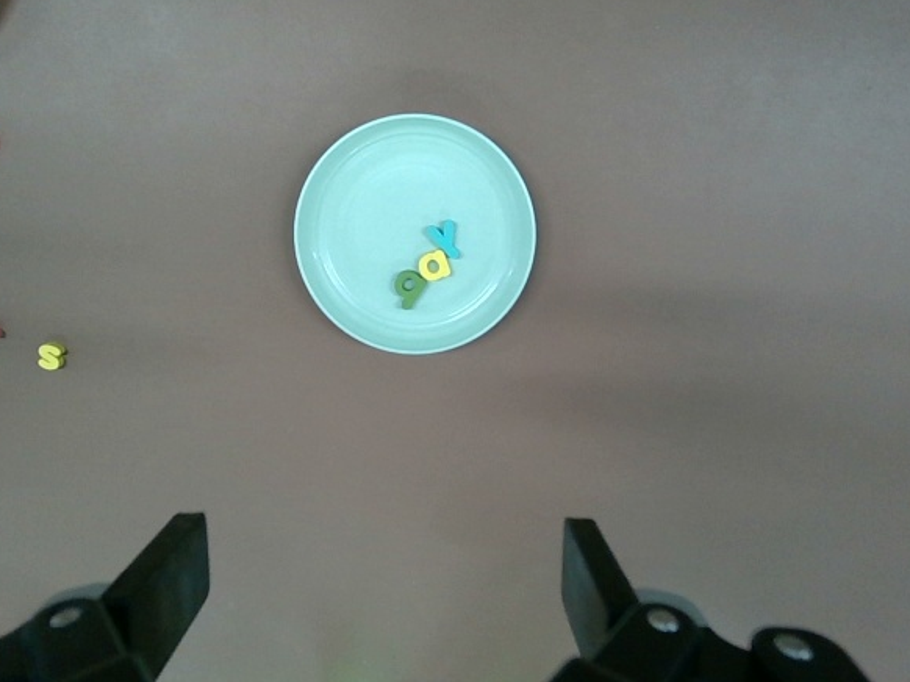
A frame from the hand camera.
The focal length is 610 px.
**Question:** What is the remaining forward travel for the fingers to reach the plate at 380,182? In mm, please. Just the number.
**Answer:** 360

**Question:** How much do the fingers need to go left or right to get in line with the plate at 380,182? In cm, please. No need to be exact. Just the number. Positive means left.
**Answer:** 3

